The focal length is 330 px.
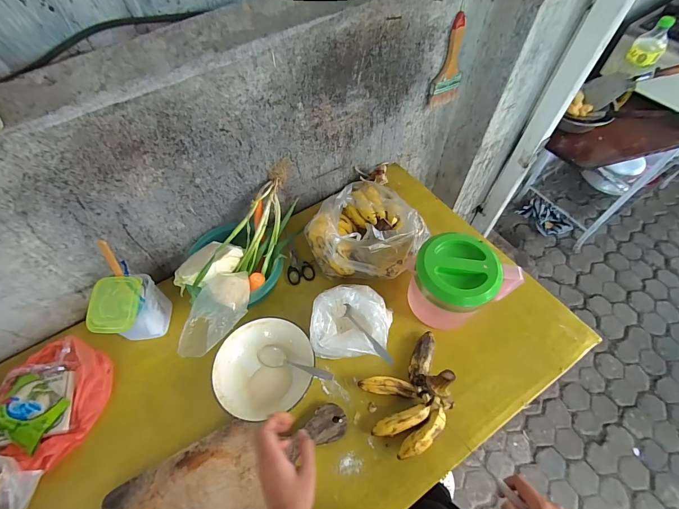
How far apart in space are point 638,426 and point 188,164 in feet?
5.496

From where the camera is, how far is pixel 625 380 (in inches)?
50.21

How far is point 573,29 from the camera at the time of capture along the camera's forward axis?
0.749m

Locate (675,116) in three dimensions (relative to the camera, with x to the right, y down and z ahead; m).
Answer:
(1.003, -0.413, 1.000)

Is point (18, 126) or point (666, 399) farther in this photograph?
point (666, 399)

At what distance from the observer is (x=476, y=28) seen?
0.741 metres

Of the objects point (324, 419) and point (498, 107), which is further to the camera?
point (498, 107)

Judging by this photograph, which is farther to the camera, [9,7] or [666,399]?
[666,399]

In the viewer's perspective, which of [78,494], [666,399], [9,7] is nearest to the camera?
[9,7]

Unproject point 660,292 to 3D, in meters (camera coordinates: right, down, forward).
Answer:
(1.387, 0.163, 1.447)

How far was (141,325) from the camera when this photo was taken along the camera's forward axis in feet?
2.043

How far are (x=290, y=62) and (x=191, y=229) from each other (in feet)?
1.220

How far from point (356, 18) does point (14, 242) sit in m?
0.653

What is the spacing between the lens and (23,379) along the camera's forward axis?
1.861 ft

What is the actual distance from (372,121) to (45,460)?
0.857 meters

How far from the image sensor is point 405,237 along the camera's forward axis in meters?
0.604

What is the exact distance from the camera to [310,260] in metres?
0.734

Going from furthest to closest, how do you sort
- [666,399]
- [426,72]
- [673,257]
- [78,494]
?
[673,257], [666,399], [426,72], [78,494]

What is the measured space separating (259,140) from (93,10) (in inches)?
11.05

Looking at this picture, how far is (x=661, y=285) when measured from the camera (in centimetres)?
145.6

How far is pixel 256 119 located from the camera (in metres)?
0.595

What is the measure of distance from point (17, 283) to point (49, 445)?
26.6 centimetres

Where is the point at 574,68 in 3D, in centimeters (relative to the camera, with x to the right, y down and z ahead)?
(55.8, -44.4, 79.4)
